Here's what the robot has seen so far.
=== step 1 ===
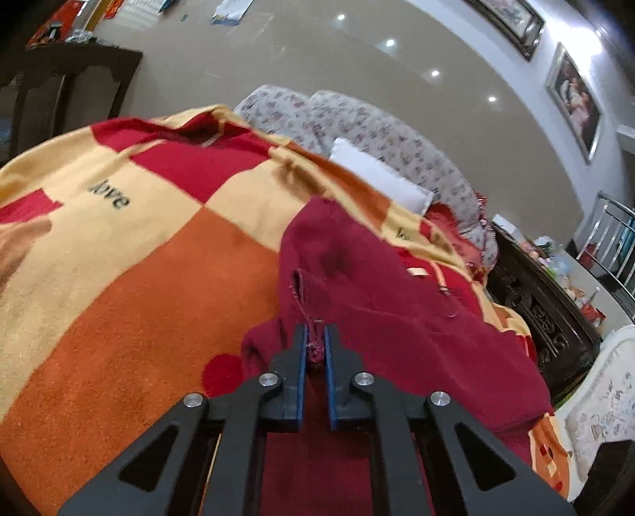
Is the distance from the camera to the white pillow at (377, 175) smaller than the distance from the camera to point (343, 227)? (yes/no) No
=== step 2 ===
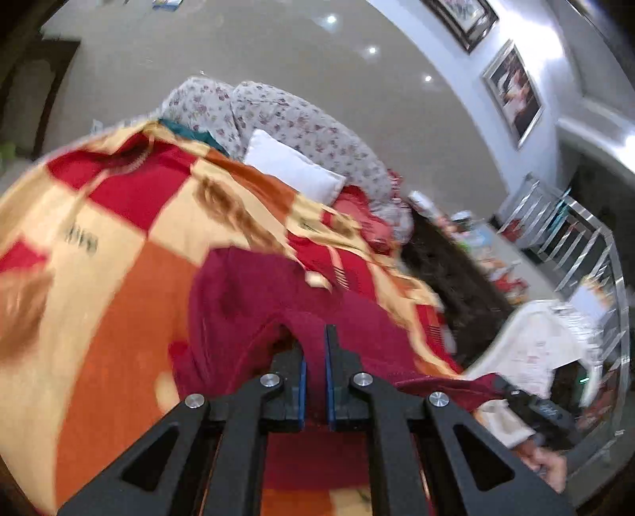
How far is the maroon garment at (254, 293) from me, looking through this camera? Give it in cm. About 28.1 cm
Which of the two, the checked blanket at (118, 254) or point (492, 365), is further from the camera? Point (492, 365)
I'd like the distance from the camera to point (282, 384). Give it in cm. About 7.5 cm
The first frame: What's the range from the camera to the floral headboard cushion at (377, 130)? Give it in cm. About 78.5 cm
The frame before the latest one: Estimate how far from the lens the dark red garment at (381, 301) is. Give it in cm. About 21.4 cm
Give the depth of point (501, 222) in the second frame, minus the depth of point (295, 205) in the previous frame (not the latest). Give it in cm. 169.2 cm
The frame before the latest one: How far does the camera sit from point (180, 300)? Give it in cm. About 13.4 cm
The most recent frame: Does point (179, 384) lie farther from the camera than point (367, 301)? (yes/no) No
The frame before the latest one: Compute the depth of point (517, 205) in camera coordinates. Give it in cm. About 115.9 cm
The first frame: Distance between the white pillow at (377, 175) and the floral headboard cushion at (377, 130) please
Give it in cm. About 20.2 cm
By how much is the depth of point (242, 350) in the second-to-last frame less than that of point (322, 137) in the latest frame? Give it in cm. 76.9 cm
